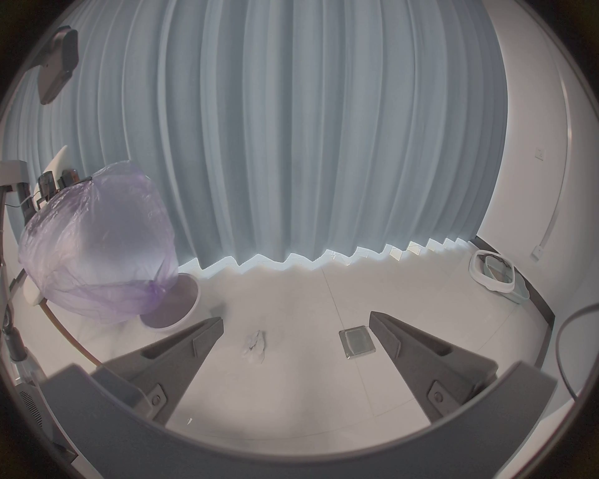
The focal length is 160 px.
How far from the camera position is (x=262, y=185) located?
0.655m

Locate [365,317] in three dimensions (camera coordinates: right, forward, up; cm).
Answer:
(27.7, 61.3, -32.0)

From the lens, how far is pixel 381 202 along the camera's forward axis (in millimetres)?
734

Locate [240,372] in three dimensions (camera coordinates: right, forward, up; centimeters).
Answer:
(-19.4, 43.0, -43.6)

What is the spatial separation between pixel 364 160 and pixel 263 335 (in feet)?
2.652

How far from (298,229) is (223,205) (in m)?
0.373

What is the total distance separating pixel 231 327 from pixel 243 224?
1.502 feet

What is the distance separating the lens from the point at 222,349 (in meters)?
0.490

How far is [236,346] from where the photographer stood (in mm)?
507

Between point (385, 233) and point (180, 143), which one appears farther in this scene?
point (385, 233)

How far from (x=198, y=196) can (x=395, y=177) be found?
0.898 meters

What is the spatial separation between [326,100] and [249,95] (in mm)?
285

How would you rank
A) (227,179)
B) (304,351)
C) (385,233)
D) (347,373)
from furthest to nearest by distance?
(385,233) > (227,179) > (304,351) > (347,373)

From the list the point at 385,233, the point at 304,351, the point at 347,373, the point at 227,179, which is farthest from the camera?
the point at 385,233

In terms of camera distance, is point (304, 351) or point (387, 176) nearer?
point (304, 351)

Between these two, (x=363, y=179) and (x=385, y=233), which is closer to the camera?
(x=363, y=179)

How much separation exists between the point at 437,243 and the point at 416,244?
0.230 metres

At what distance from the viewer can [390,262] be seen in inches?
35.21

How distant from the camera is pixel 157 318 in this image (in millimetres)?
414

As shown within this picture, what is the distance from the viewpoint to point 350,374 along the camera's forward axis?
1.394 feet

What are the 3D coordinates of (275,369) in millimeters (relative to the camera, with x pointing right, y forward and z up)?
(-79, 446, -425)

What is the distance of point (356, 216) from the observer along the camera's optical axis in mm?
760

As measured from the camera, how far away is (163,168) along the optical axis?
1.821 ft
